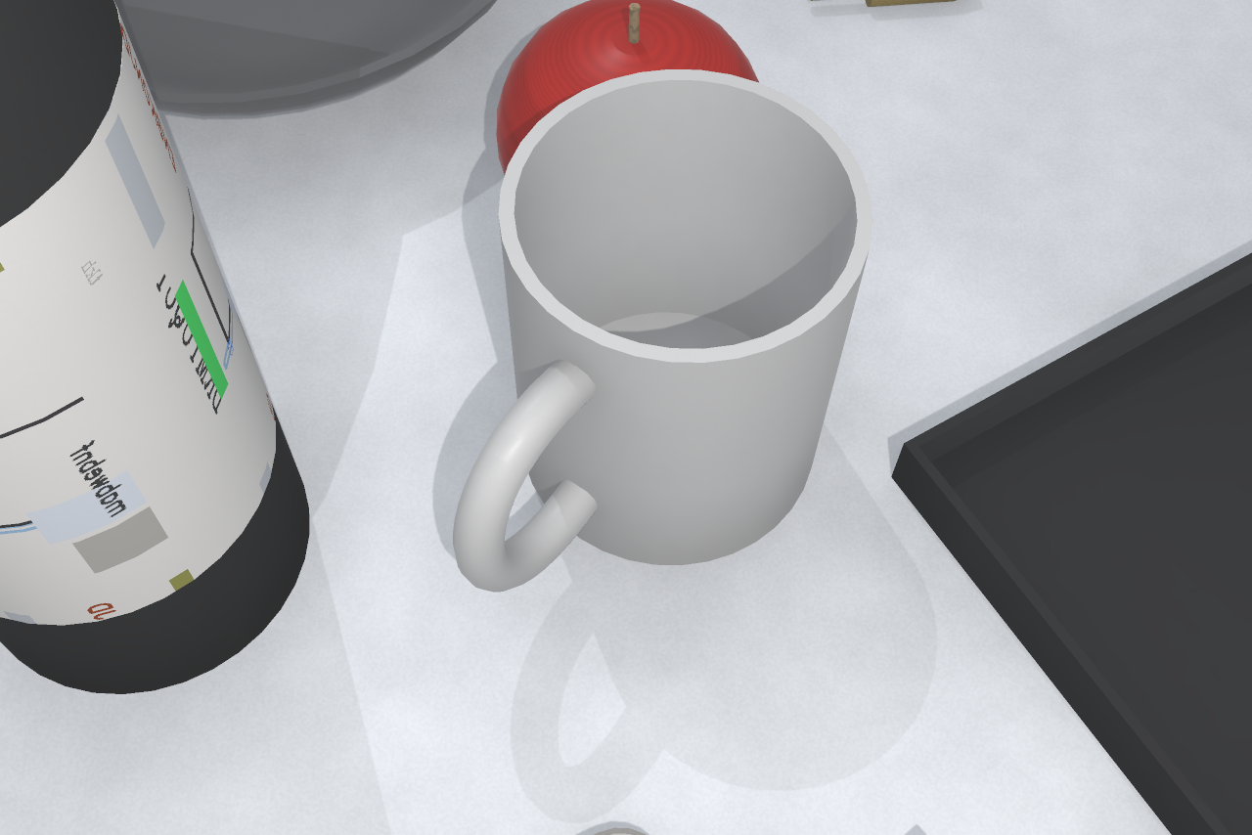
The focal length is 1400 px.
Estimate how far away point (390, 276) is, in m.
0.368
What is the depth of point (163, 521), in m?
0.259
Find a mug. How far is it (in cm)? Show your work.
Pixel: (668, 263)
Edge pixels: (637, 560), (705, 70)
Size in the image = √((705 − 637)² + (560 − 70)²) = 495 px
True size ≈ 11.1 cm
Distance = focal length × true size ÷ size in the image = 1400 × 11.1 ÷ 495 = 31.4 cm
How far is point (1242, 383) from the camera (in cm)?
35.1
